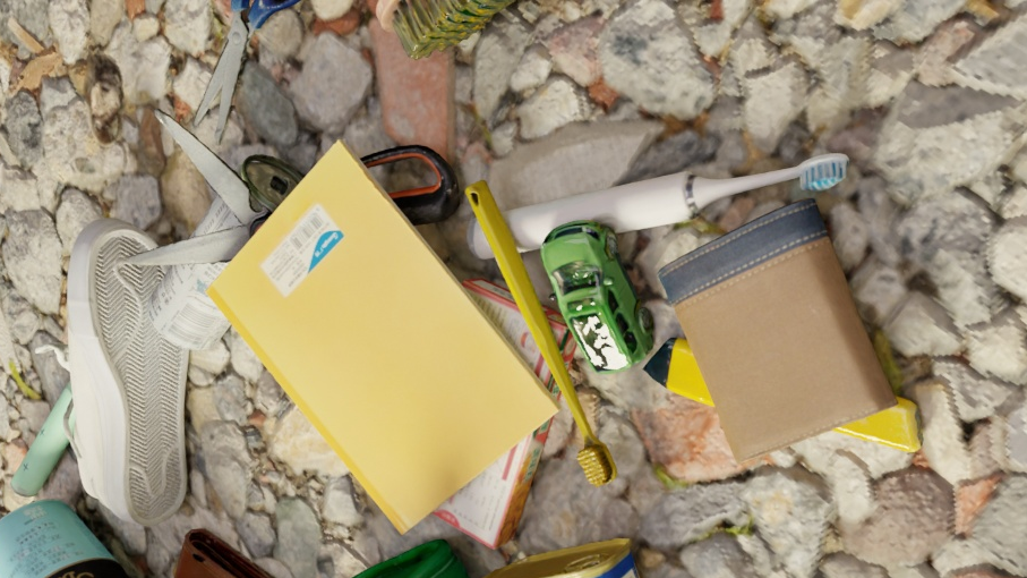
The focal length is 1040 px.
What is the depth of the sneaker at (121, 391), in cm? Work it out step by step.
Opposite edges: (126, 223), (126, 521)
Physical span across the line of sight ~ 23.1 cm
Apparent span = 521 - 223 = 298 px
Depth = focal length * physical span / apparent span = 1040 * 23.1 / 298 = 80.6 cm
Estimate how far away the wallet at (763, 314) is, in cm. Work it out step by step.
Opposite edges: (733, 230), (817, 436)
Physical span across the line of sight ~ 11.4 cm
Apparent span = sqrt((817 - 733)**2 + (436 - 230)**2) = 222 px
Depth = focal length * physical span / apparent span = 1040 * 11.4 / 222 = 53.4 cm
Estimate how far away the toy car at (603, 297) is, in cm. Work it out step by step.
Opposite edges: (566, 224), (630, 367)
Physical span across the line of sight ~ 8.9 cm
Apparent span = sqrt((630 - 566)**2 + (367 - 224)**2) = 157 px
Depth = focal length * physical span / apparent span = 1040 * 8.9 / 157 = 59.0 cm
